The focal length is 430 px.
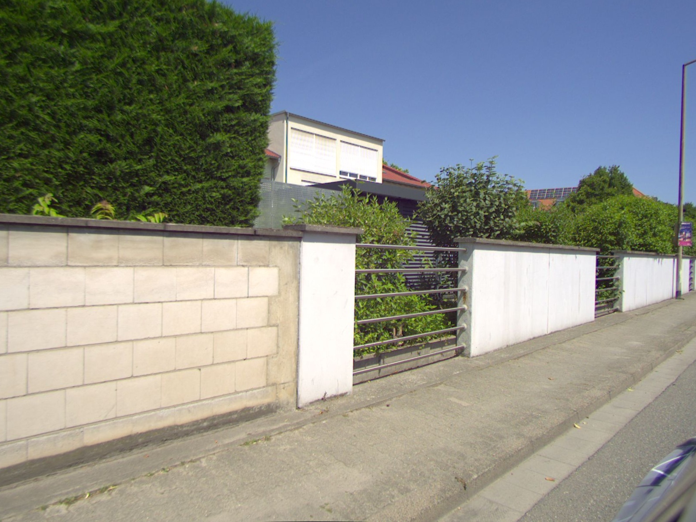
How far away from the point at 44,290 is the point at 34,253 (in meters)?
0.22

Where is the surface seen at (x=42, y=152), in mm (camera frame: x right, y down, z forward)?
(-2311, -786, 3109)

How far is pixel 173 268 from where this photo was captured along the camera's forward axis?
308 centimetres

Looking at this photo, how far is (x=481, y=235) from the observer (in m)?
6.08

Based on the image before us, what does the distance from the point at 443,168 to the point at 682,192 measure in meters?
13.9

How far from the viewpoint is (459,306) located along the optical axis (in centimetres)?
595

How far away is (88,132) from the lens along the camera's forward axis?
333cm

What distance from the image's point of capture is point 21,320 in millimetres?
2423

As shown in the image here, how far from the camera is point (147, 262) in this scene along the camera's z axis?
9.65 feet

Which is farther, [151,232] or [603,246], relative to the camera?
[603,246]

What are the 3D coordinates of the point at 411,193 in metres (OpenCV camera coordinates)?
(1.25, -1.30, 8.73)

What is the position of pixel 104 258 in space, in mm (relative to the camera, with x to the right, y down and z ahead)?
(-1601, -17, 2733)

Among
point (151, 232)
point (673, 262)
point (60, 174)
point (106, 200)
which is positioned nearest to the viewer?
point (151, 232)

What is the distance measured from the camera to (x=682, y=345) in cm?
779

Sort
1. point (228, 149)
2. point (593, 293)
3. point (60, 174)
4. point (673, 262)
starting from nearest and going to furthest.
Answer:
point (60, 174)
point (228, 149)
point (593, 293)
point (673, 262)

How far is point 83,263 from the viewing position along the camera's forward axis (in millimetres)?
2663

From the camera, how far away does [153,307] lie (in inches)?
117

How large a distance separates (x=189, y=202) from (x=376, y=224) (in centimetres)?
265

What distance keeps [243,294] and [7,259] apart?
158cm

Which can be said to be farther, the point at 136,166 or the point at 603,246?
the point at 603,246

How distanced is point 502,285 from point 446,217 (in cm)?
132

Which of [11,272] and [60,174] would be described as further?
[60,174]

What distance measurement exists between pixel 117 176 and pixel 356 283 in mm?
2845
